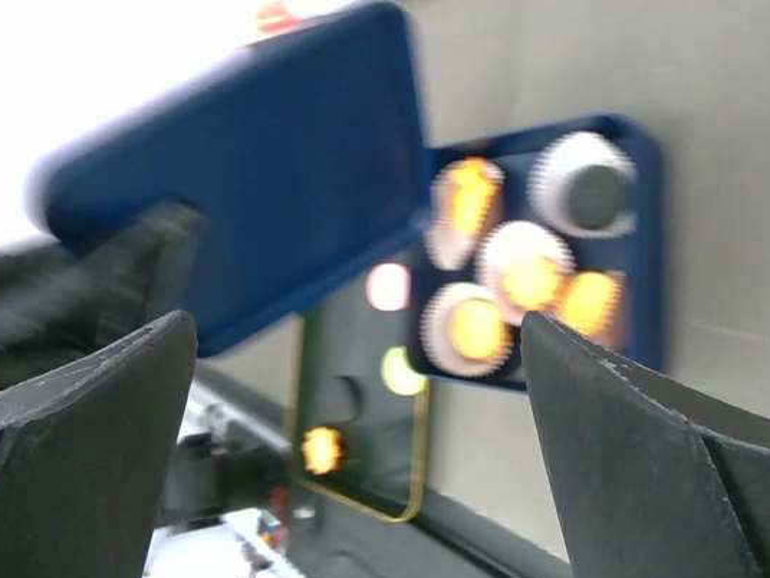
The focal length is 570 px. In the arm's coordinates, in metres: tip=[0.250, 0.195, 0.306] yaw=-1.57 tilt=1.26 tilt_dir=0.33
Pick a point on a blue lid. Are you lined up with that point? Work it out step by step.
Blue lid: at (296, 148)
Where the gripper would land, going straight down: (697, 361)
Offset right in the image ≈ -0.098 m
Offset up in the image ≈ 0.097 m
Image right, in the arm's axes = (cos(yaw), sin(yaw)) = (cos(-1.57), sin(-1.57)) = (0.001, -1.000)
Image up, in the arm's axes = (-sin(yaw), cos(yaw)) = (1.000, 0.001)
Move = offset right · image right + offset up · image up = -0.098 · (0.001, -1.000) + 0.097 · (1.000, 0.001) = (0.097, 0.098) m
New position = tip + move = (0.250, 0.195) + (0.097, 0.098) = (0.347, 0.293) m
Distance to move = √(0.097² + 0.098²) = 0.138 m
Lined up (within 0.02 m)? 0.138 ≥ 0.02, so no
